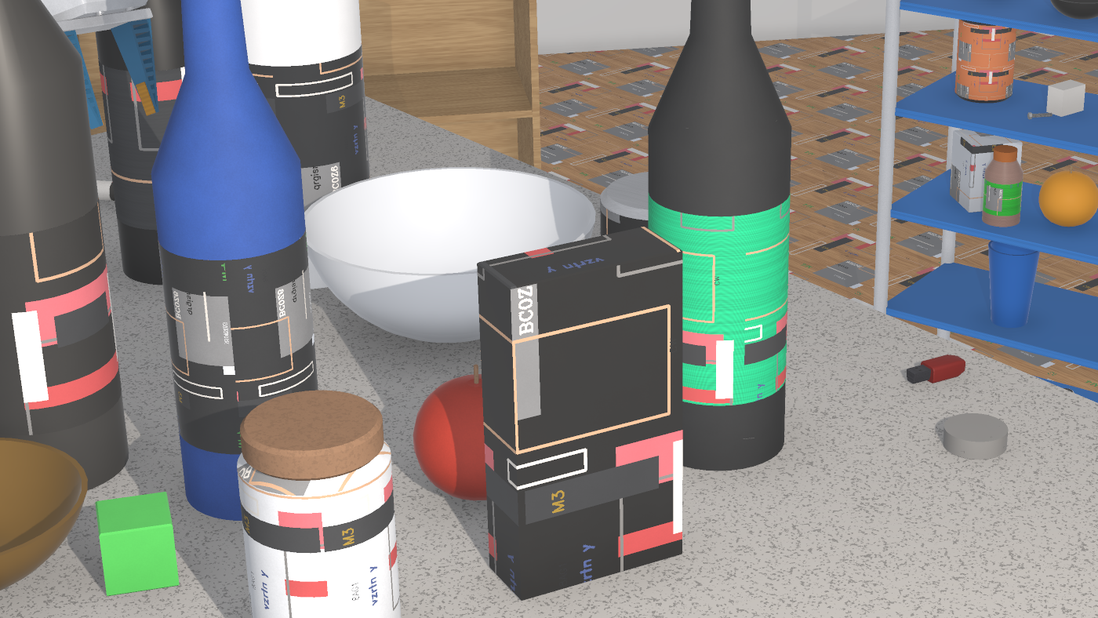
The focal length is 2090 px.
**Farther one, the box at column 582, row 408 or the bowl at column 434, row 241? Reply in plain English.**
The bowl is the more distant one.

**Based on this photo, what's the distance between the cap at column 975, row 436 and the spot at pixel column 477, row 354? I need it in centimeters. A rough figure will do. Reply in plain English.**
It comes to 32 cm.

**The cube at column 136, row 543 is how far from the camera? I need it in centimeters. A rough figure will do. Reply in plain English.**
About 104 cm.

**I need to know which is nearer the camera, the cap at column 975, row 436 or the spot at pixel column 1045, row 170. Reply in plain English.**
The cap at column 975, row 436 is nearer the lens.

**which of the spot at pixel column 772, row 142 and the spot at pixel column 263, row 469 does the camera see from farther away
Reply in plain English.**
The spot at pixel column 772, row 142 sits farther back.

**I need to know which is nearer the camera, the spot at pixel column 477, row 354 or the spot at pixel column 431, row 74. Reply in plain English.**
The spot at pixel column 477, row 354 is in front.

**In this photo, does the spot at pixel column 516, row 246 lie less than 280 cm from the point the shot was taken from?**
Yes

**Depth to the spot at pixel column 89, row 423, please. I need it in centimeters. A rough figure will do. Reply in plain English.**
Roughly 113 cm.

